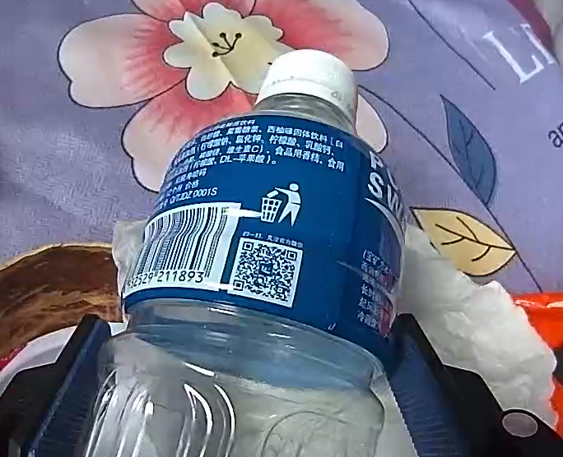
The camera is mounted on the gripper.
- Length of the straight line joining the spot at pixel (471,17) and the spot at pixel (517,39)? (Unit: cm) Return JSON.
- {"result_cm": 3.2}
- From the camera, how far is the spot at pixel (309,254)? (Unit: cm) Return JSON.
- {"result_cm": 9.4}
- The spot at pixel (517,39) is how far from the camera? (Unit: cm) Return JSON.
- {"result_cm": 27.1}
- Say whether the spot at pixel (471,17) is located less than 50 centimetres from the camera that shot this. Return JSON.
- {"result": true}
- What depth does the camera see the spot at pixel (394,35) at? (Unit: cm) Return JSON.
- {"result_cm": 25.9}
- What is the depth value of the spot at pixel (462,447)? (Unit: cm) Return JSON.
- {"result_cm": 7.6}
